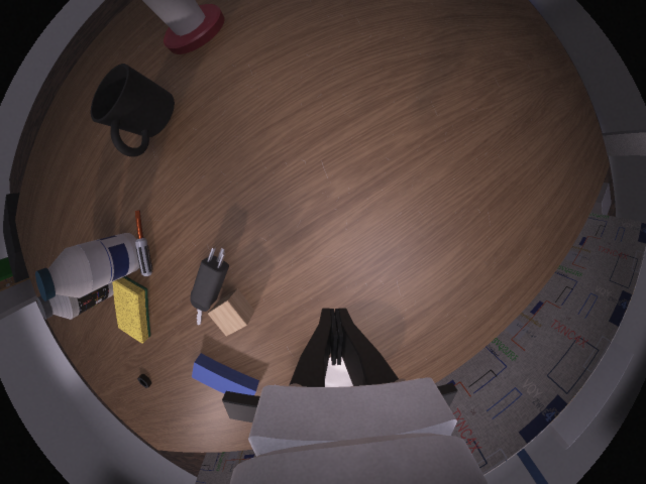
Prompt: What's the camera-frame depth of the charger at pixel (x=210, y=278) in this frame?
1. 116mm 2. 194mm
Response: 2

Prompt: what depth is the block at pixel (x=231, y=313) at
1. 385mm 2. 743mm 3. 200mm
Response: 3

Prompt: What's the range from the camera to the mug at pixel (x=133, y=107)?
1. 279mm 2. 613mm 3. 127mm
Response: 3

